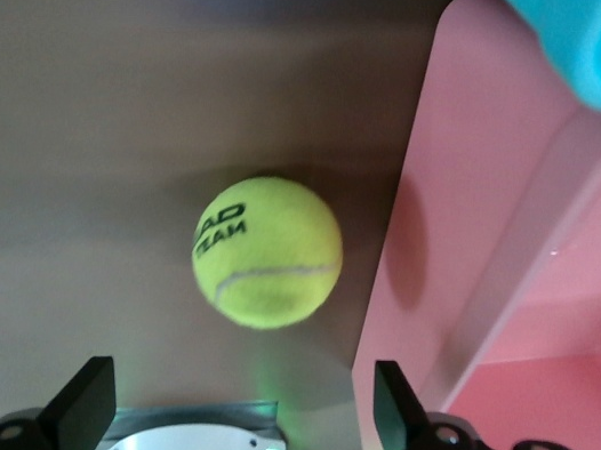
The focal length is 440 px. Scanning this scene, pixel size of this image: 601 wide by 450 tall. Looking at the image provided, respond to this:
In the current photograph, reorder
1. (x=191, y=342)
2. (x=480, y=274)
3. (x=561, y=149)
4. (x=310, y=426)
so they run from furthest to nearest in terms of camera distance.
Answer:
(x=310, y=426)
(x=191, y=342)
(x=480, y=274)
(x=561, y=149)

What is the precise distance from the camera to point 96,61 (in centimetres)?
15.1

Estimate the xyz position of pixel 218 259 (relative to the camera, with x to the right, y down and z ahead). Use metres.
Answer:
(-0.032, 0.013, 0.171)

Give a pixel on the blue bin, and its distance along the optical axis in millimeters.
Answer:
(571, 1), 67 millimeters

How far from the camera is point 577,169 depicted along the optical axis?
0.091 meters

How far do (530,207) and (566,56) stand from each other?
0.154 feet

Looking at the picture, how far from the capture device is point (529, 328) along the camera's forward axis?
13.51 inches

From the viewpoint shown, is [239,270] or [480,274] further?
[239,270]

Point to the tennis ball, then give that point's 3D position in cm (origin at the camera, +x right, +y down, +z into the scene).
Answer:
(269, 251), at (-1.2, 1.0, 16.7)

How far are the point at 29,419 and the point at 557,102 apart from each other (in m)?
0.149

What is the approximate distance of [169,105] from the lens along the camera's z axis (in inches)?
6.62

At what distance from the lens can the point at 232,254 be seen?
16.8 cm

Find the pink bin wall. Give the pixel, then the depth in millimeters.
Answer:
[480, 230], 134 millimeters

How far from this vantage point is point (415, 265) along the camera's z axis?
195mm

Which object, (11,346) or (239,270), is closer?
(239,270)

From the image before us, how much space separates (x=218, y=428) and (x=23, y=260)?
241 mm

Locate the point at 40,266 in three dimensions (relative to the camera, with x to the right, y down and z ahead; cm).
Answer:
(-13.5, 2.2, 22.2)

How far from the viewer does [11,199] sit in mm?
188

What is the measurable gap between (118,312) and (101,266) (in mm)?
43

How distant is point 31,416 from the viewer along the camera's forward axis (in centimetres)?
11.4
